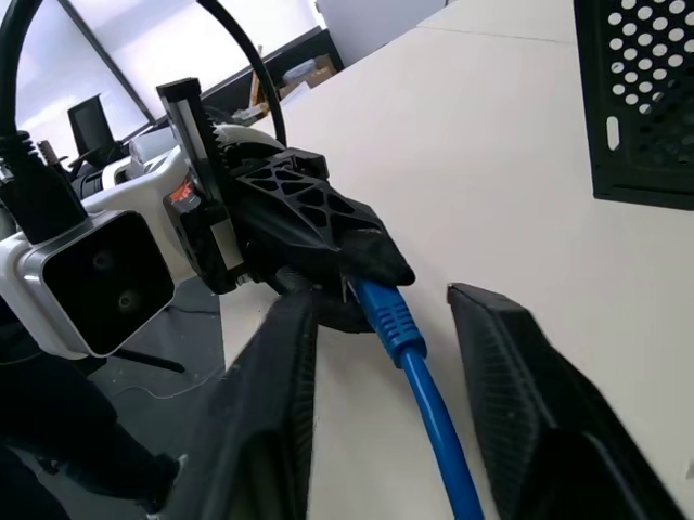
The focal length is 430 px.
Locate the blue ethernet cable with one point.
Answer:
[418,374]

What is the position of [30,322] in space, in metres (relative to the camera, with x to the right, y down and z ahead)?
(-0.113, 0.022, 0.152)

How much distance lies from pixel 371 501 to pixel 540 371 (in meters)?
0.137

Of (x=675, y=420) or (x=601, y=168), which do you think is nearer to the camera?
(x=675, y=420)

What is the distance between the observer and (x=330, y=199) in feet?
0.446

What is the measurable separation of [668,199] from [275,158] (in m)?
0.193

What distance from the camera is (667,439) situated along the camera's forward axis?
0.147 meters

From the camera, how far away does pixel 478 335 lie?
0.081 meters

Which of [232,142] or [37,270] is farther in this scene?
[232,142]

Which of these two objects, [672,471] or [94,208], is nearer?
[672,471]

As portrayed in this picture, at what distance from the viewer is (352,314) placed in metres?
0.127

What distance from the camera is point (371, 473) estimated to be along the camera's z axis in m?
0.181

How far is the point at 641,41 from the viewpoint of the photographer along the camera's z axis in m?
0.171

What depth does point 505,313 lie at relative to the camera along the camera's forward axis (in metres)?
0.076

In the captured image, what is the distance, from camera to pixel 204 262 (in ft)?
0.539

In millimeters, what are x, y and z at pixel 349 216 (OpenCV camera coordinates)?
(2, -13, 129)

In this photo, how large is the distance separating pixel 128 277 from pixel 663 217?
0.812ft
